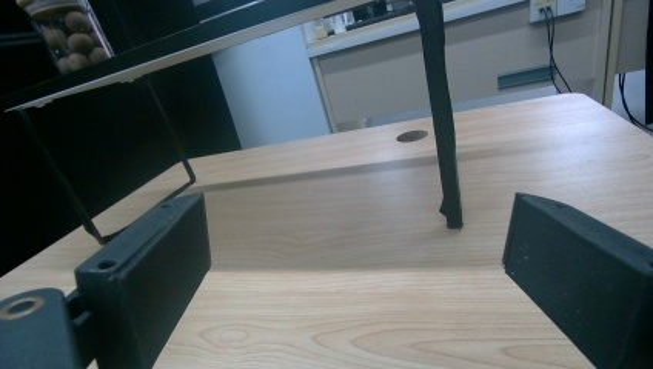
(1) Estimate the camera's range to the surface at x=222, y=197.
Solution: 444 mm
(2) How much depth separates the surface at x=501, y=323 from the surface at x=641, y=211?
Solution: 47 mm
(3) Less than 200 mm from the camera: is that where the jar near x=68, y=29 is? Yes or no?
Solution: No
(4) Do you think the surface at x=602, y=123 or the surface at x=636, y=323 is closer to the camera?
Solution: The surface at x=636, y=323
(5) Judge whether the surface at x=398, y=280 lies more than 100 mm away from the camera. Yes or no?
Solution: Yes
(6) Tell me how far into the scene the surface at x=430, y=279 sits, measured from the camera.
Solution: 211 mm
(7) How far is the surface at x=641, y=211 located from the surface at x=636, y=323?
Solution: 215 mm
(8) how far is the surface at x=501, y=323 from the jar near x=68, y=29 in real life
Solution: 452 mm
